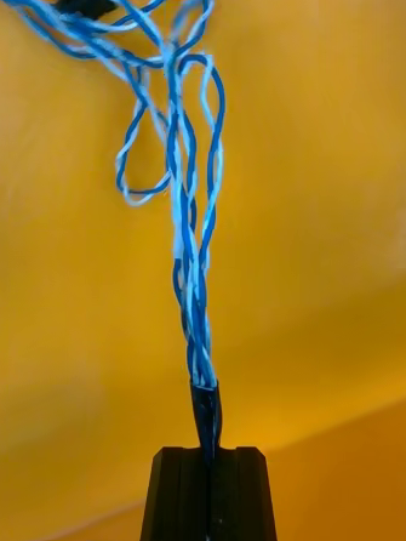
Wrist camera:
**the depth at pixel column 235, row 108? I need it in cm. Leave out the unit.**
12.2

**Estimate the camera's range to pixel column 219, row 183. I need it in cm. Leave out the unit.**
13.0

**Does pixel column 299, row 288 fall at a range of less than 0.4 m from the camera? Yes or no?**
yes

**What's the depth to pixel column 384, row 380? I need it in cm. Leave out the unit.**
16.8

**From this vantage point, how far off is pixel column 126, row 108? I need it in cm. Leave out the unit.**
12.0

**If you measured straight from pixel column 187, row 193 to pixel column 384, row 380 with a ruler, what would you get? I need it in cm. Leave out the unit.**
9.7

